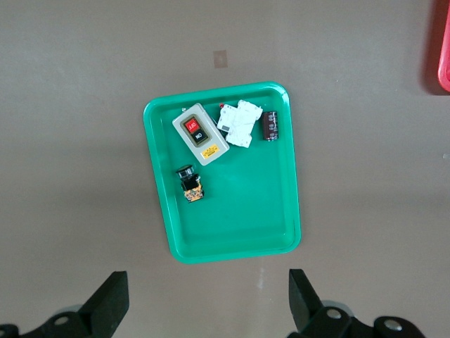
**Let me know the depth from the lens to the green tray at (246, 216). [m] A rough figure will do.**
about 0.56 metres

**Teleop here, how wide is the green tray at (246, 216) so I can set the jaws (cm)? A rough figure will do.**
about 26 centimetres

